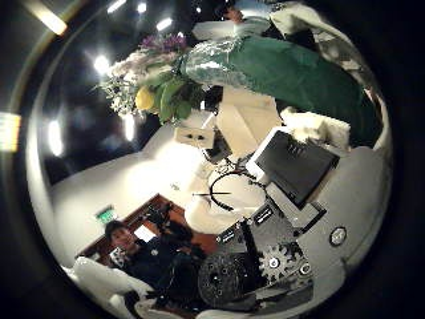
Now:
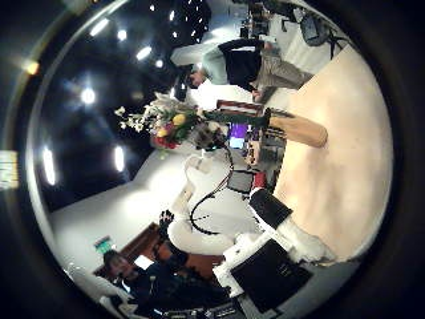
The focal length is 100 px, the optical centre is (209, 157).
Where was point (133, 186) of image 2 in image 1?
[142, 156]
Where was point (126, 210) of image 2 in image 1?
[132, 180]
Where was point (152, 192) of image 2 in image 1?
[160, 161]
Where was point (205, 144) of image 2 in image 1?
moved
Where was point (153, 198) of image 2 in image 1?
[161, 169]
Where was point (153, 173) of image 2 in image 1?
[163, 144]
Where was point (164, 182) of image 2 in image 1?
[173, 155]
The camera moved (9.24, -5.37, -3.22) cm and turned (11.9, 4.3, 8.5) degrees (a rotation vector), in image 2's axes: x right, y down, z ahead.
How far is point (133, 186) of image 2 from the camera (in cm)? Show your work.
Match in image 1: (142, 156)
Lens distortion: too large to triangulate
Depth by eye ≈ 221.1 cm
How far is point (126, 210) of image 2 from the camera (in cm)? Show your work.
Match in image 1: (132, 180)
Lens distortion: too large to triangulate
Depth by eye ≈ 153.4 cm
